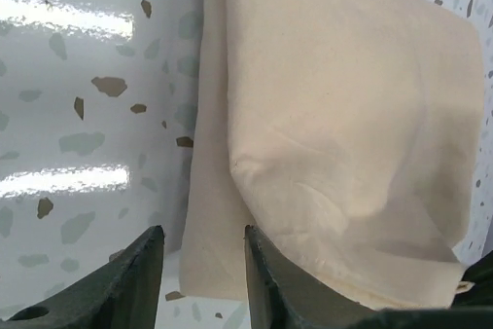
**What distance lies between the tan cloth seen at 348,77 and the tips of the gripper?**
168 mm

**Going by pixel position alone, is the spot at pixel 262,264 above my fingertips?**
no

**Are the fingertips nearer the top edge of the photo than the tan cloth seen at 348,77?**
no

